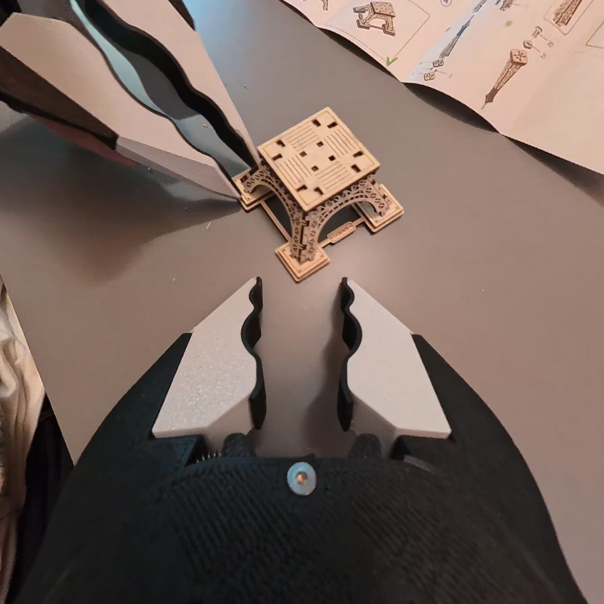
Is the gap between the camera and the surface at column 375, row 413 smaller than 32 millimetres?
No
I want to know how far the surface at column 297, row 98 is from the camera.
191 millimetres
Depth-wise, the surface at column 52, row 291 or the surface at column 421, row 387: which comes first?
The surface at column 421, row 387
Who's farther from the camera here, the surface at column 219, row 119 or the surface at column 493, row 214?
The surface at column 493, row 214
Estimate the camera's range to the surface at column 60, row 349.
145 millimetres
How far is the surface at column 60, row 349 from the surface at column 219, row 119?
158 millimetres
